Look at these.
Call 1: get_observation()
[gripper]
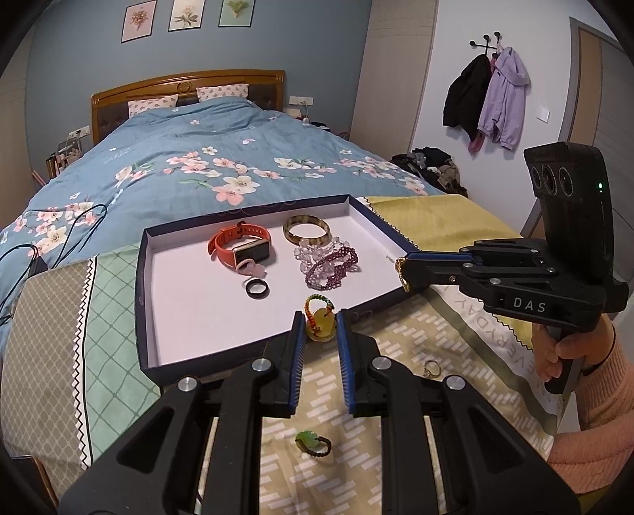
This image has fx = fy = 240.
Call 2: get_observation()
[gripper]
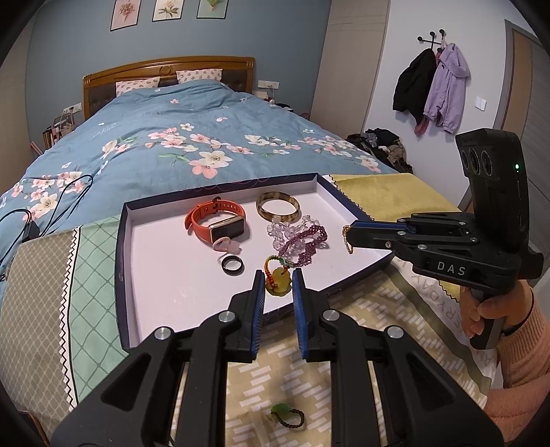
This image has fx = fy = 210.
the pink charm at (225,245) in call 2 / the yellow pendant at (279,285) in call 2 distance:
11.2 cm
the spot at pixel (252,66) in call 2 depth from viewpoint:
177.9 cm
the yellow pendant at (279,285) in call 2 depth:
12.7 cm
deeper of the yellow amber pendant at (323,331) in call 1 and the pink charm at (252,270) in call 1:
the pink charm
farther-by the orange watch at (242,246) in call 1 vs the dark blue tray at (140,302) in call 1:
7.7 cm
